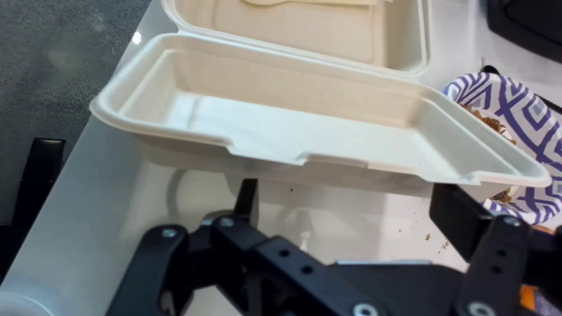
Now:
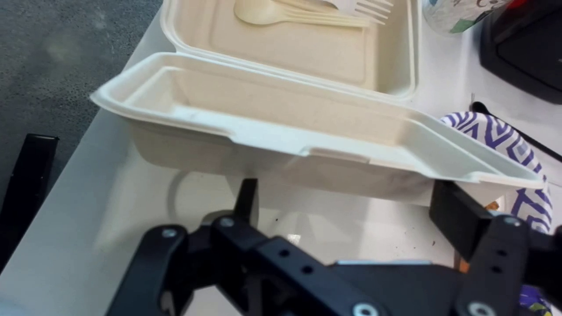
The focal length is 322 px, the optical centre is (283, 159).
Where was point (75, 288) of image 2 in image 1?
[93, 264]
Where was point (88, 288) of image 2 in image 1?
[107, 264]
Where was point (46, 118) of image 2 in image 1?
[51, 122]
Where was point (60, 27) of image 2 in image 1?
[59, 32]
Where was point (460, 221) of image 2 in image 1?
on the gripper
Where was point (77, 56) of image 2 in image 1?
[78, 60]
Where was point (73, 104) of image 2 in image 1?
[78, 107]
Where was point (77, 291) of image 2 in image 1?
[96, 267]
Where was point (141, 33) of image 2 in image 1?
hidden
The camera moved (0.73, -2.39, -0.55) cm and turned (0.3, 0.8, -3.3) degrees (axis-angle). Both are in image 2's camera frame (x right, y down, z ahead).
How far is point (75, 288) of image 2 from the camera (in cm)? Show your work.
Match in image 1: (93, 264)
Lens distortion: small
Without the rotation = (93, 264) rotated by (-0.3, -0.8, 3.3) degrees = (81, 255)
Parallax in y = 255 - 288 = -33 px
Pixels from centre = 255 - 159 = 96 px
Depth = (focal length * move down - pixels from centre * move ahead) / parallax = (322 * (-2.39) - 96 * (-0.55)) / (-33) = (-769.58 - (-52.8)) / (-33) = -716.78 / (-33) = 21.7 cm
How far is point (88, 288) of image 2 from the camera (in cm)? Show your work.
Match in image 1: (107, 264)
Lens distortion: small
Without the rotation = (107, 264) rotated by (-0.3, -0.8, 3.3) degrees = (95, 256)
Parallax in y = 256 - 288 = -32 px
Pixels from centre = 256 - 159 = 97 px
Depth = (focal length * move down - pixels from centre * move ahead) / parallax = (322 * (-2.39) - 97 * (-0.55)) / (-32) = (-769.58 - (-53.35)) / (-32) = -716.23 / (-32) = 22.4 cm
